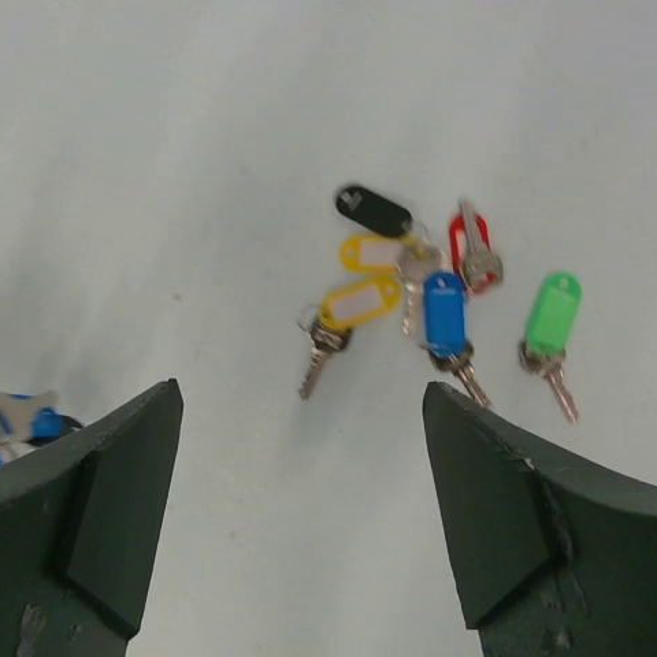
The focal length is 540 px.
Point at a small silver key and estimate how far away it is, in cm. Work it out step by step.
Position in the image: (329, 341)
Edges: (311, 393), (331, 329)
Apparent size = √((331 - 311)² + (393 - 329)²) = 67 px
Physical size ≈ 3.9 cm
Distance from the camera = focal length · physical size / apparent size = 540 · 3.9 / 67 = 31.4 cm
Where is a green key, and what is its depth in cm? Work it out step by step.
Position in the image: (550, 322)
Edges: (540, 353), (567, 272)
Apparent size = √((567 - 540)² + (353 - 272)²) = 85 px
Physical size ≈ 4.9 cm
Distance from the camera = focal length · physical size / apparent size = 540 · 4.9 / 85 = 31.1 cm
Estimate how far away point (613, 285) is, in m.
0.30
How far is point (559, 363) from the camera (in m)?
0.30
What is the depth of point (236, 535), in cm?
31.1
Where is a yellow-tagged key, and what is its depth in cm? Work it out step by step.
Position in the image: (371, 297)
Edges: (319, 317), (400, 287)
Apparent size = √((400 - 319)² + (317 - 287)²) = 86 px
Physical size ≈ 5.0 cm
Distance from the camera = focal length · physical size / apparent size = 540 · 5.0 / 86 = 31.4 cm
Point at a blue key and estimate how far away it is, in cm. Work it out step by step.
Position in the image: (444, 288)
Edges: (443, 271), (446, 356)
Apparent size = √((446 - 443)² + (356 - 271)²) = 85 px
Physical size ≈ 4.8 cm
Distance from the camera = focal length · physical size / apparent size = 540 · 4.8 / 85 = 30.5 cm
